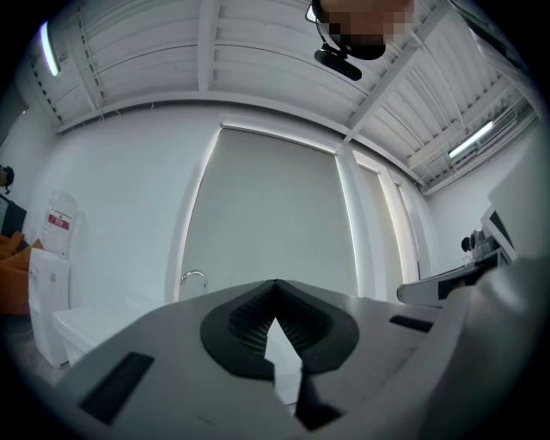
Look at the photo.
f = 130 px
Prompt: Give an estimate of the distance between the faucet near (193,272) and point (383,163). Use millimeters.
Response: Approximately 2909 mm.

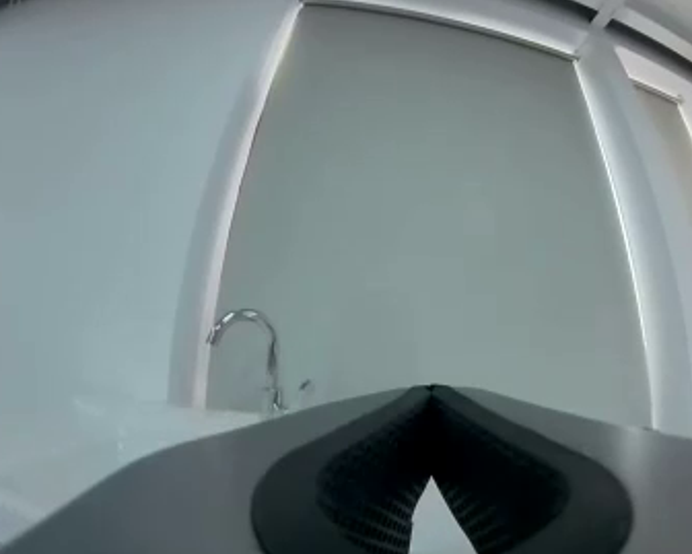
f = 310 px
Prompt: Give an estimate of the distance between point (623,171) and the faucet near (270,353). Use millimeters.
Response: Approximately 1510 mm.

